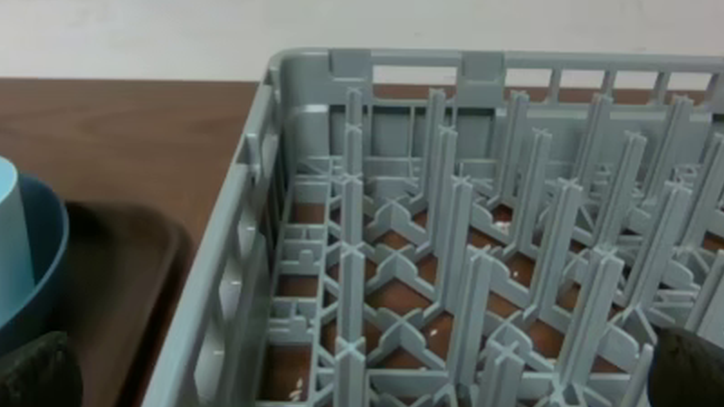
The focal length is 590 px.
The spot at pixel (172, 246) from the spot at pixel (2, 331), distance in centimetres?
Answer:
12.6
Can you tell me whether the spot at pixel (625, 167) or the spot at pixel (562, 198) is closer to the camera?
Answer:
spot at pixel (562, 198)
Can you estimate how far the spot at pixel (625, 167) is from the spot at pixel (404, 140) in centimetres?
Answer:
15.5
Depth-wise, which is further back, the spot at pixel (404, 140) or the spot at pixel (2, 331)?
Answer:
spot at pixel (404, 140)
